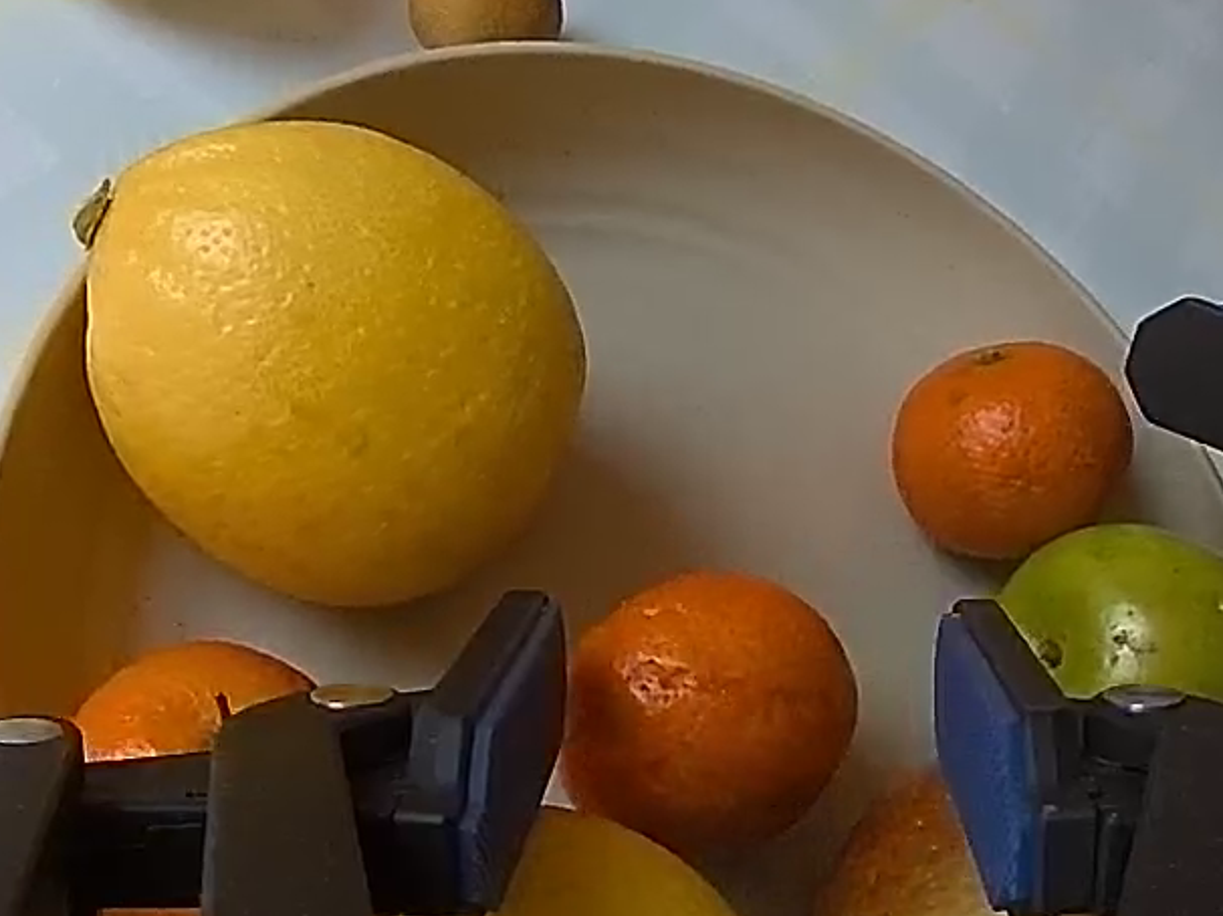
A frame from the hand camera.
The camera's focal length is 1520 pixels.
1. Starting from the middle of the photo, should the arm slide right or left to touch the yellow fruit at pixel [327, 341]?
Left
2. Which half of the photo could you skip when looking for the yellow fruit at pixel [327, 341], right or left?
Right
